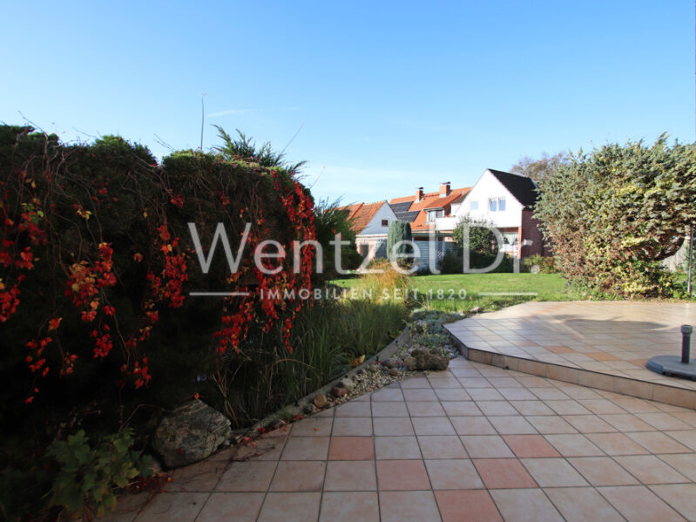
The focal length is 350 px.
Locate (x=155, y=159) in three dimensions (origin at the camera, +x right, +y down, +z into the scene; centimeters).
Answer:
(-118, -63, 224)

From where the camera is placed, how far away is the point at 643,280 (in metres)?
7.99

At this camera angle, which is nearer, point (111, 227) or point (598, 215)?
point (111, 227)

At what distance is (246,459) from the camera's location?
2350 mm

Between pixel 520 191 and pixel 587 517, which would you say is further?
pixel 520 191

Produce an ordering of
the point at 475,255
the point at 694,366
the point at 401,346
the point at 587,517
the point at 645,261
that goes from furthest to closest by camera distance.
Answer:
1. the point at 475,255
2. the point at 645,261
3. the point at 401,346
4. the point at 694,366
5. the point at 587,517

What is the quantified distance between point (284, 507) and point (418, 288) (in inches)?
314

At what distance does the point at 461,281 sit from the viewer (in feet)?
41.4

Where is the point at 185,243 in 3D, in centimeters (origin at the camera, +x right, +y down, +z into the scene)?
(-99, -11, 221)

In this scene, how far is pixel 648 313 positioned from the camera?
6.55m

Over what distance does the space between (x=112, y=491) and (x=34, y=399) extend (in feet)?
2.16

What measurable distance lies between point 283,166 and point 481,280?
35.1 feet

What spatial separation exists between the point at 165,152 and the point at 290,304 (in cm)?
164

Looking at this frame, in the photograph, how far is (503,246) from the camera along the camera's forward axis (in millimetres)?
21905

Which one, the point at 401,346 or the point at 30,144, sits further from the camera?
the point at 401,346

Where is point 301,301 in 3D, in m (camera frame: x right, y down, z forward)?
(-0.47, 0.42, 3.71)

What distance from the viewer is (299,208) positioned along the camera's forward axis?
3135 mm

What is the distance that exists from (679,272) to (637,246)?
6.90ft

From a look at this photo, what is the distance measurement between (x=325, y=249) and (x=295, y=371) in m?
1.71

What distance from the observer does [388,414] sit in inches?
118

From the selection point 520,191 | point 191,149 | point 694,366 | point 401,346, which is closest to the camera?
point 191,149

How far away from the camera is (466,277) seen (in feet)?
48.2

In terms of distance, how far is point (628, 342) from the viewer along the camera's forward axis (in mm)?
4600
